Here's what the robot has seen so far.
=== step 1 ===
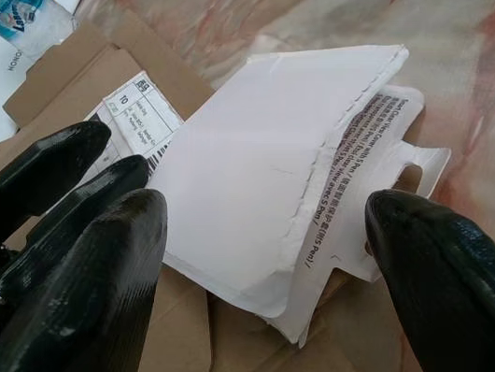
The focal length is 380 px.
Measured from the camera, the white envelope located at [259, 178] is 0.119 m away.
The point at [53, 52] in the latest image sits 0.303 m from the camera.
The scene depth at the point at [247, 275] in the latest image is 0.112 m.
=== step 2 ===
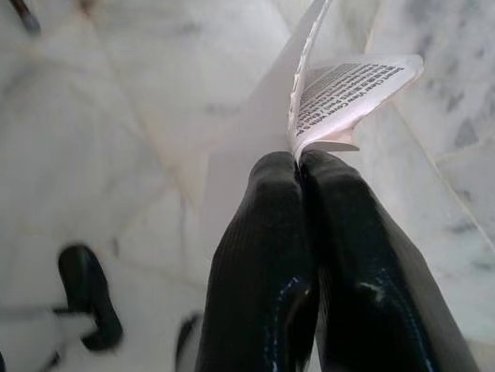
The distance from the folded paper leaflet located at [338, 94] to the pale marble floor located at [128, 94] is 0.650 m.
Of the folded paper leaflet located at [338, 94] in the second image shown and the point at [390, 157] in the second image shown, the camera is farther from the point at [390, 157] in the second image shown.
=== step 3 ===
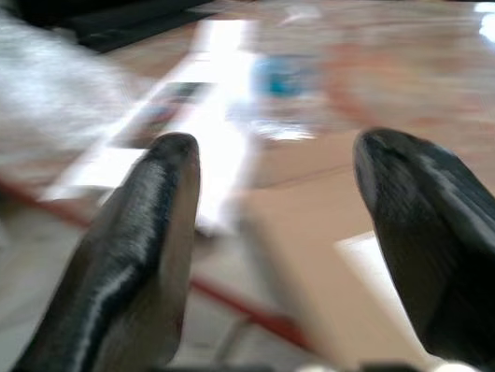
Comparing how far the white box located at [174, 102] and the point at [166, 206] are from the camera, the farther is the white box located at [174, 102].
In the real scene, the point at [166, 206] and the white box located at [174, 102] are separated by 0.294 m, point to point.
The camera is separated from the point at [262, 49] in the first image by 0.204 m.
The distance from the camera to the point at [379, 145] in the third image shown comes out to 0.082 m.
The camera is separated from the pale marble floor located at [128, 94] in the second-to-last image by 0.706 m.
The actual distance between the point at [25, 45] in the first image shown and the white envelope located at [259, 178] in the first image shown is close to 0.280 m.
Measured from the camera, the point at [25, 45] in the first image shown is 0.301 m away.
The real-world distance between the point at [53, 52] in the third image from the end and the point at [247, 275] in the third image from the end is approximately 0.281 m.
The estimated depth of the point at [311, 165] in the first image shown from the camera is 0.108 m.
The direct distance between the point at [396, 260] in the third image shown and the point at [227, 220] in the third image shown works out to 0.172 m.
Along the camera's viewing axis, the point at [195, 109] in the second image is 0.695 m out.
